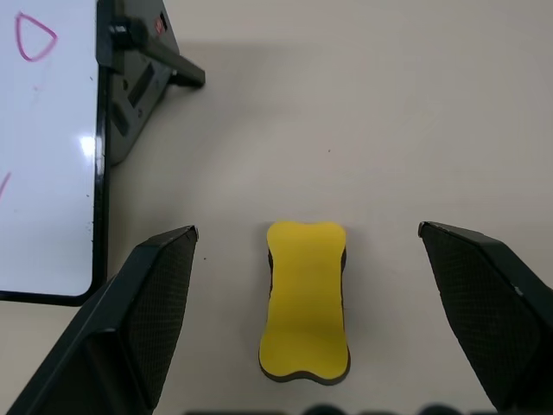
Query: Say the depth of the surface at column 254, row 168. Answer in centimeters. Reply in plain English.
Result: Roughly 20.7 cm from the viewpoint.
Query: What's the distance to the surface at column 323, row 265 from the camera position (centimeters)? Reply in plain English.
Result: Its depth is about 16.1 cm.
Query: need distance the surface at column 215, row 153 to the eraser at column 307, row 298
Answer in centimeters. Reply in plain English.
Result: 10.8 cm
